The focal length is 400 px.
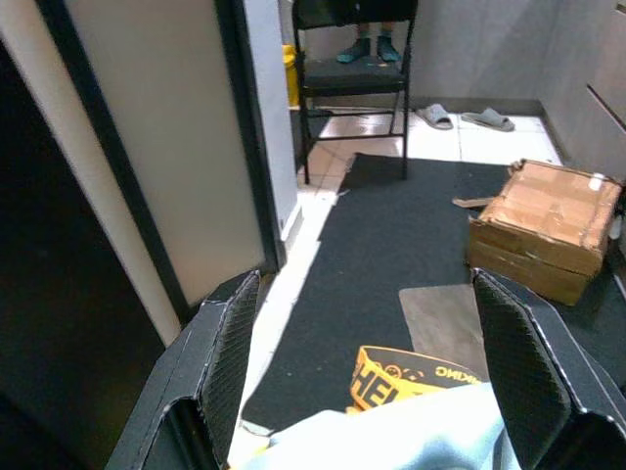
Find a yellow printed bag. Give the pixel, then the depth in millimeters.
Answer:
[410,377], 325 millimeters

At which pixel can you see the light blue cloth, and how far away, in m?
(391,431), 0.180 m

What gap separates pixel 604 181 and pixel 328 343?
0.857 metres

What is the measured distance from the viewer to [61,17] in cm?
59.3

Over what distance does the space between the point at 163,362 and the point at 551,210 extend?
114.2 cm

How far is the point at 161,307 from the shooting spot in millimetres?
884

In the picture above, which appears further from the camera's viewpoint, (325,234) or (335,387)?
(325,234)

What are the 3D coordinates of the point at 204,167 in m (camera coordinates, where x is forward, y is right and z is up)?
(0.887, -0.252, 0.155)

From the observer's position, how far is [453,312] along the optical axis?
1.030 metres

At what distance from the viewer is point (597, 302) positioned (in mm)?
1036

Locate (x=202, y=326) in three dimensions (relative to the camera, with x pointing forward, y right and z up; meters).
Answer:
(0.082, -0.024, -0.018)

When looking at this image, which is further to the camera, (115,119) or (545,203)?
(545,203)

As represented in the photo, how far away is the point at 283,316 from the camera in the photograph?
106.0 centimetres

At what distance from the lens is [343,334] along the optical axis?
1004 millimetres

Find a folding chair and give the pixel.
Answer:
[352, 70]

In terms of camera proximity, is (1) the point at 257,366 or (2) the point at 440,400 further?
(1) the point at 257,366

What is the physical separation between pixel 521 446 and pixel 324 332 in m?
0.950

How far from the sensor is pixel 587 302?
1.038 m

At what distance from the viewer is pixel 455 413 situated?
0.580 feet

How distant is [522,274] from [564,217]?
17.4 centimetres
